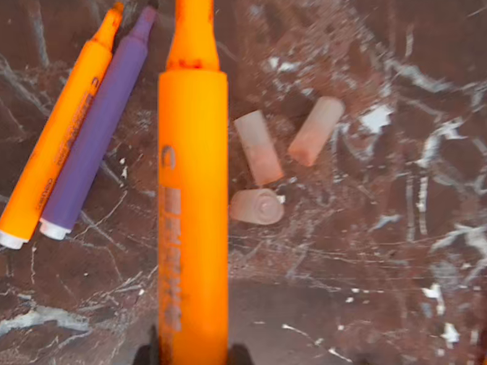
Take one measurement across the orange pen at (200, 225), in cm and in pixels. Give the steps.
Real size: about 1.5 cm
Edges: (159, 225), (228, 225)
Size in the image = 228 - 159 = 69 px
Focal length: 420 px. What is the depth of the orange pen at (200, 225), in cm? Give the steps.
Depth = focal length * real size / size in the image = 420 * 1.5 / 69 = 9.1 cm
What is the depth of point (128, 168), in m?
0.21
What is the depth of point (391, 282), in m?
0.24
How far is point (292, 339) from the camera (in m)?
0.22
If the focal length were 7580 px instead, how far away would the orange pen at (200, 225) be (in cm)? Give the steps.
Depth = focal length * real size / size in the image = 7580 * 1.5 / 69 = 164.8 cm
